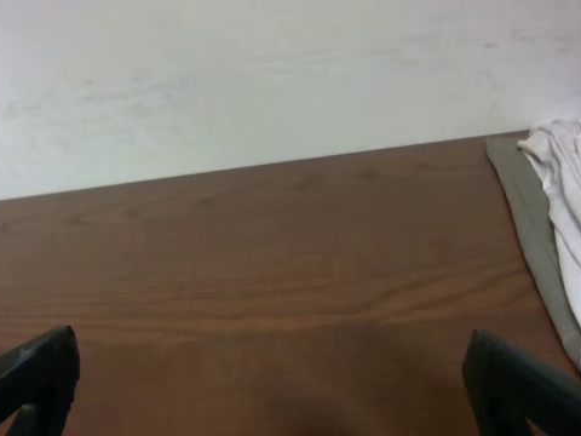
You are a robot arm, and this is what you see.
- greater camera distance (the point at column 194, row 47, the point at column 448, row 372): the point at column 194, row 47
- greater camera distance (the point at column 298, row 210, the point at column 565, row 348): the point at column 298, row 210
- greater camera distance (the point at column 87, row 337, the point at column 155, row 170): the point at column 155, row 170
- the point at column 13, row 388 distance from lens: 7.0 cm
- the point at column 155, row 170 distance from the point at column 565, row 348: 54.7 cm
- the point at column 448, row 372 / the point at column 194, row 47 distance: 48.1 cm
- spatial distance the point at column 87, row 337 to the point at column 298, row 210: 26.2 cm
